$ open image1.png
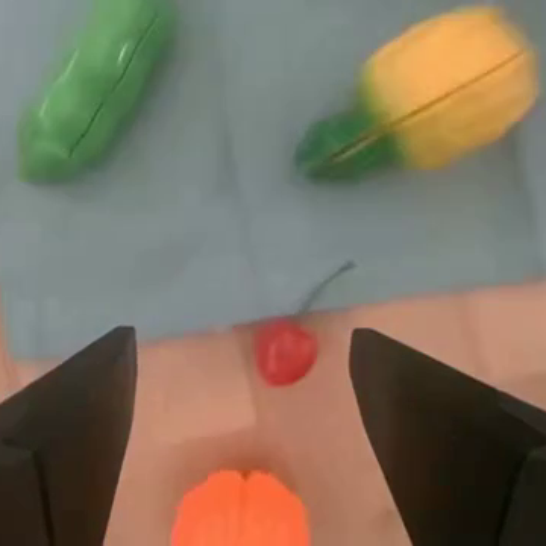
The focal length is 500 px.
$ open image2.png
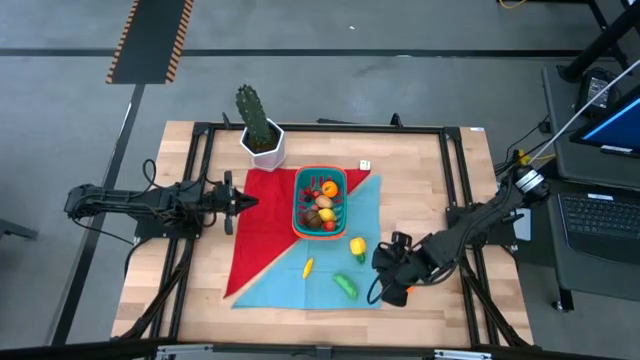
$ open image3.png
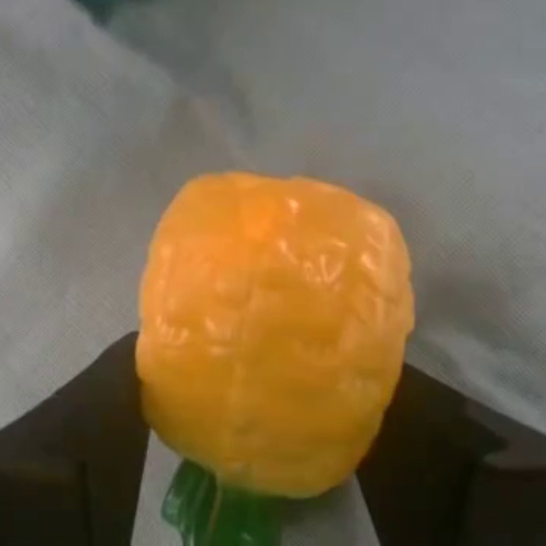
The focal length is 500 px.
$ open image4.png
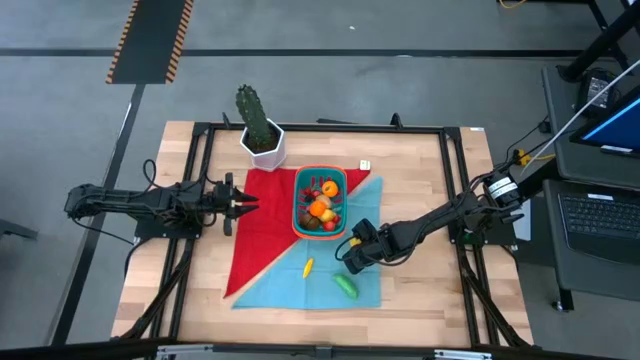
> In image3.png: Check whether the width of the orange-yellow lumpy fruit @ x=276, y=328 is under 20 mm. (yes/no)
No.
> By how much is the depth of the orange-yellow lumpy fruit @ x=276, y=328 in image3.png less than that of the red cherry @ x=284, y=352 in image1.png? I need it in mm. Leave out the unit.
115
